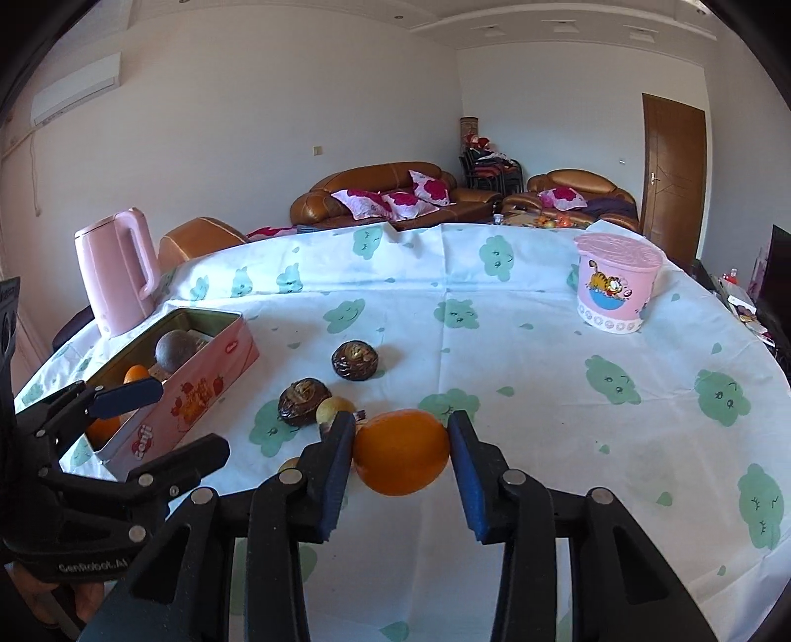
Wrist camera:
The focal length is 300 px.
### Does the round brown cake-like puck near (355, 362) miss out on being the less distant of it and the smaller orange near (402, 449) from the lens?
yes

### Comparing closeness to the camera, which of these claims is a mistake: the round brown cake-like puck is nearer or the smaller orange near (402, 449) is nearer?
the round brown cake-like puck is nearer

